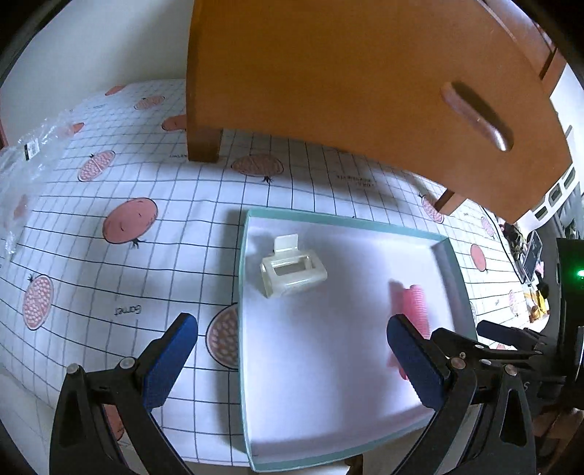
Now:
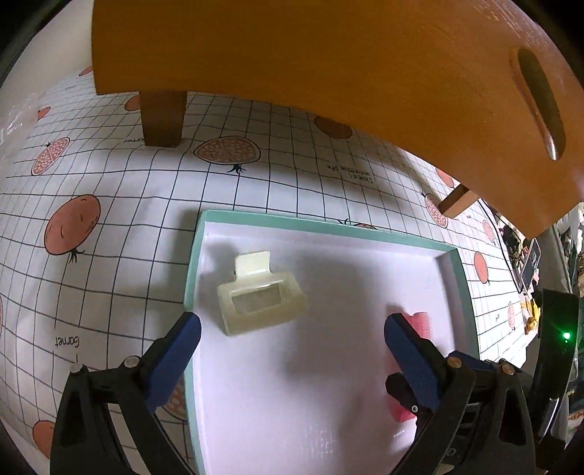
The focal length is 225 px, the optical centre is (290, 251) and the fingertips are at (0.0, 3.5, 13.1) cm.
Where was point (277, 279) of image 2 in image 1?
[303, 255]
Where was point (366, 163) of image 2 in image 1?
[369, 172]
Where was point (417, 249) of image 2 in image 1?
[412, 238]
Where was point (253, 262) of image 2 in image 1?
[286, 242]
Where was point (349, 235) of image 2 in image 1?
[357, 227]
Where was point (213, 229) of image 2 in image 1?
[254, 222]
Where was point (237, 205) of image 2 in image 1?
[269, 206]
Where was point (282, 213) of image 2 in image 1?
[304, 211]
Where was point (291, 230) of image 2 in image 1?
[312, 223]
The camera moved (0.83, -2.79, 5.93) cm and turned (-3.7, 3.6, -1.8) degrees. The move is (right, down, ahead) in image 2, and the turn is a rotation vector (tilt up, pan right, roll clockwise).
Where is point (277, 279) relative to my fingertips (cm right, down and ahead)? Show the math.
In image 1: (303, 255)
Lens distortion: small
With the camera's turn undone = (303, 255) rotated by (3.7, -3.6, 1.8) degrees = (289, 241)
Disparity in y = 241 - 279 = -38 px
Pixels from centre = 241 - 251 = -10 px
Depth = (focal length * move down - pixels from centre * move ahead) / disparity = (225 * (-2.79) - (-10) * 5.93) / (-38) = (-627.75 - (-59.3)) / (-38) = -568.45 / (-38) = 15.0 cm
Right of the camera = (x - centre x) * depth / focal length = (277 - 290) * 15.0 / 225 = -0.9 cm
Down from the camera = (y - centre y) * depth / focal length = (279 - 251) * 15.0 / 225 = 1.9 cm
From the fingertips = (right, down, depth) - fingertips = (-0.9, 1.9, 15.0) - (0.0, 3.5, 13.1) = (-0.9, -1.6, 1.9) cm
Between the fingers? no
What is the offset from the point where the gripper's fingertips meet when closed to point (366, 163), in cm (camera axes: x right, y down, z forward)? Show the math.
In image 1: (369, 172)
Lens distortion: small
With the camera's turn undone = (369, 172) rotated by (3.7, -3.6, 1.8) degrees = (358, 159)
Disparity in x = 358 - 366 = -8 px, too small to triangulate
Depth ~ 28.6 cm
Right of the camera ~ 10.7 cm
Down from the camera ~ -12.4 cm
From the fingertips = (right, down, depth) - fingertips = (10.7, -12.4, 28.6) - (0.0, 3.5, 13.1) = (10.7, -15.9, 15.5) cm
Between the fingers? no
